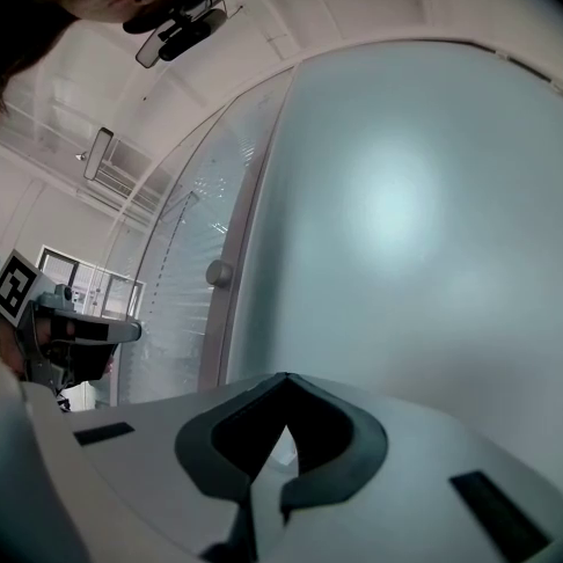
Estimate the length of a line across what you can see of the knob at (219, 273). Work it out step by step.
Actual size ≈ 3.4 cm
Edges: (219, 260), (219, 289)
Size in pixels = 289 − 260 = 29 px
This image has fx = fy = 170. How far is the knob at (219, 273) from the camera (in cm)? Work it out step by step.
Distance from the camera = focal length × actual size ÷ size in pixels = 170 × 3.4 ÷ 29 = 19.9 cm
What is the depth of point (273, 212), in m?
0.25
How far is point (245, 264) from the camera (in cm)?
20.6
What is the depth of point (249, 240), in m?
0.21
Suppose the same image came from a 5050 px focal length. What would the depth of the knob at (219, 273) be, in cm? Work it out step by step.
Distance from the camera = focal length × actual size ÷ size in pixels = 5050 × 3.4 ÷ 29 = 592.1 cm
